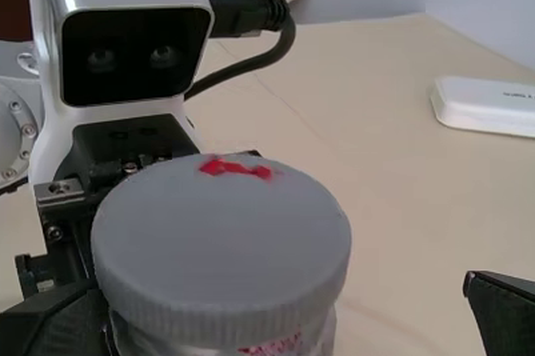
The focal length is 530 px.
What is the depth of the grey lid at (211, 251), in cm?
9.7
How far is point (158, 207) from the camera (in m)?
0.106
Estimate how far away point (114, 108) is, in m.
0.177
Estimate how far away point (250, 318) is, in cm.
8.6
